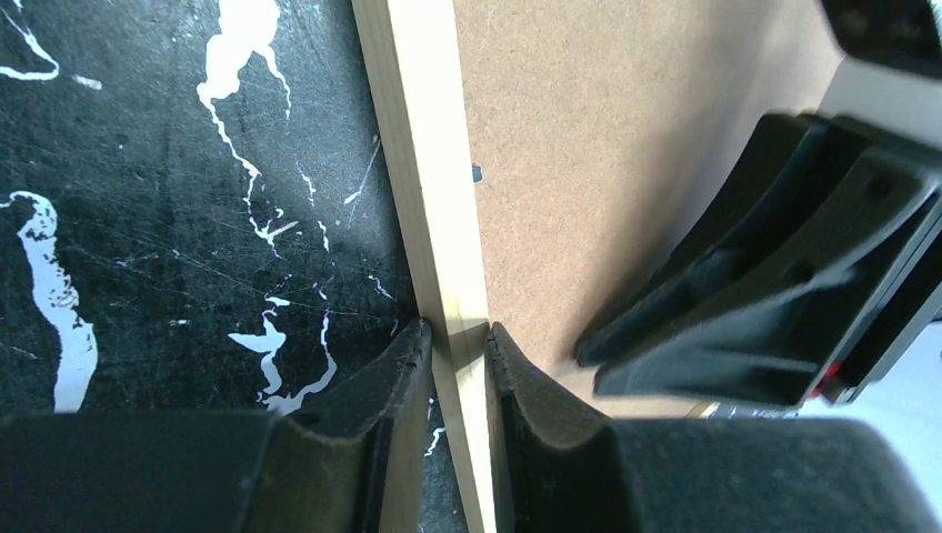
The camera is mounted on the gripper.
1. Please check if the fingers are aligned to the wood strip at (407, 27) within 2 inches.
nope
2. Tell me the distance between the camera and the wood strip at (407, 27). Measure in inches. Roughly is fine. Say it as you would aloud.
four inches
